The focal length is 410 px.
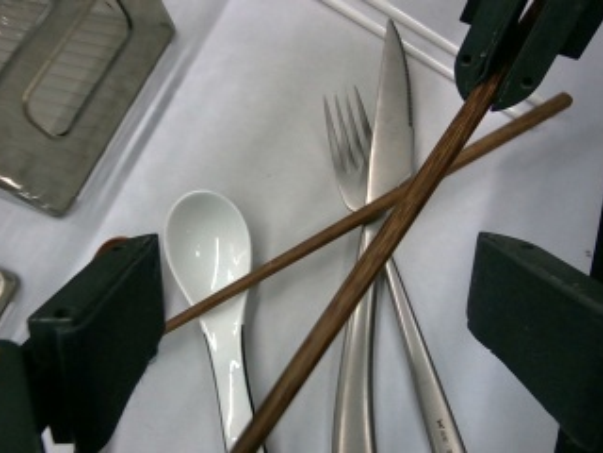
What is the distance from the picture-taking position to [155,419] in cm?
18.3

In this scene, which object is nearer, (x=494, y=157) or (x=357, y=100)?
(x=494, y=157)

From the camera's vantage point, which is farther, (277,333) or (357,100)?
(357,100)

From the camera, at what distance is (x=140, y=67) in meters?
0.250

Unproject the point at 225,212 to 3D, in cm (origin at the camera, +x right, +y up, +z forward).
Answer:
(-3.7, 0.7, 19.7)

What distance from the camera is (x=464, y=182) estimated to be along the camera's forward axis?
0.204 m

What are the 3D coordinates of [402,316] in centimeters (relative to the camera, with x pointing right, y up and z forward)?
(4.4, -3.9, 18.1)

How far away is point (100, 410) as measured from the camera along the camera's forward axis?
67 millimetres

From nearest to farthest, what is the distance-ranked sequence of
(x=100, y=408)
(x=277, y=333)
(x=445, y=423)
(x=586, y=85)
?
(x=100, y=408)
(x=445, y=423)
(x=277, y=333)
(x=586, y=85)

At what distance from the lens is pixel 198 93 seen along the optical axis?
0.823 ft

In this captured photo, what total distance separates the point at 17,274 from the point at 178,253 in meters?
0.103

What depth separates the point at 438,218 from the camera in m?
0.199

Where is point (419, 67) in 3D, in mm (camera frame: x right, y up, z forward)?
(66, 90, 234)

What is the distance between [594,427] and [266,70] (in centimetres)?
23.4

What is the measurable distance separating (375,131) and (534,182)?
7.9 centimetres

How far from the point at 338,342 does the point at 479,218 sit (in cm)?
8.9

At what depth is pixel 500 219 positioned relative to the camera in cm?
19.4

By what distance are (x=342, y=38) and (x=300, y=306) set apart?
16.4 cm

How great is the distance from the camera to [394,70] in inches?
8.82

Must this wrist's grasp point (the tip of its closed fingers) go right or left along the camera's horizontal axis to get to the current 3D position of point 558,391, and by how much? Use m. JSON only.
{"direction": "right", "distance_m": 0.039}

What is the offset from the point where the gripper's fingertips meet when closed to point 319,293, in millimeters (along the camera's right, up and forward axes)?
(4, -24, 80)

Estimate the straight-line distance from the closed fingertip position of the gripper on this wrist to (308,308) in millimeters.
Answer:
84

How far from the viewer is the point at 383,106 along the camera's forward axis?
21.7 centimetres

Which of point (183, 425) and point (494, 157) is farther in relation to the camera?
point (494, 157)

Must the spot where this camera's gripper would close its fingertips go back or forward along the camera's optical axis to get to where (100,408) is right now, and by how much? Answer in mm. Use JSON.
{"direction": "back", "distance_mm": 47}

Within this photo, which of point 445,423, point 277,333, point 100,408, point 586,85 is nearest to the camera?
point 100,408

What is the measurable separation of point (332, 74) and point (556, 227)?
0.142m
